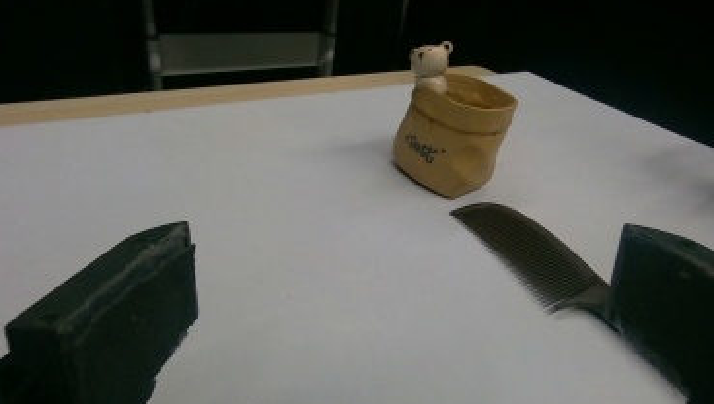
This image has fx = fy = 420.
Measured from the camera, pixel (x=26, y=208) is 9.8 inches away.
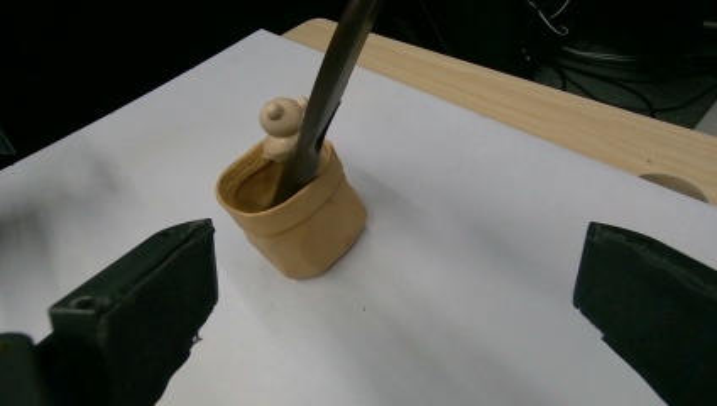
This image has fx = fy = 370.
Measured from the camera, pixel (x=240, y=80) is 18.6 inches away.
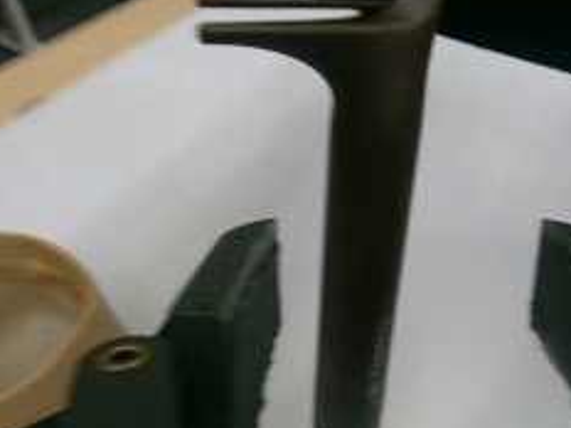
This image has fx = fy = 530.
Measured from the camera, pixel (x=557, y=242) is 3.5 inches away.
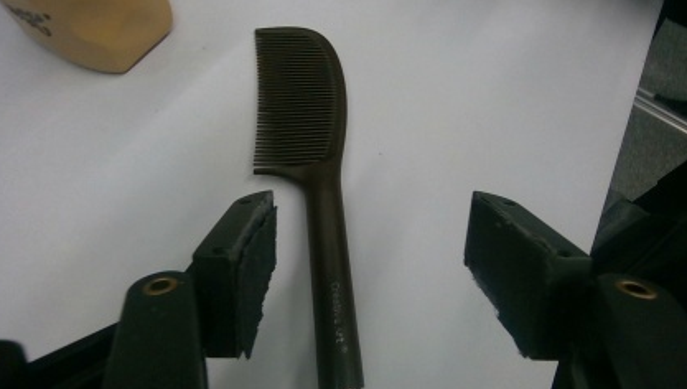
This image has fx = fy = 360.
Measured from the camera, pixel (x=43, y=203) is 6.6 inches away.
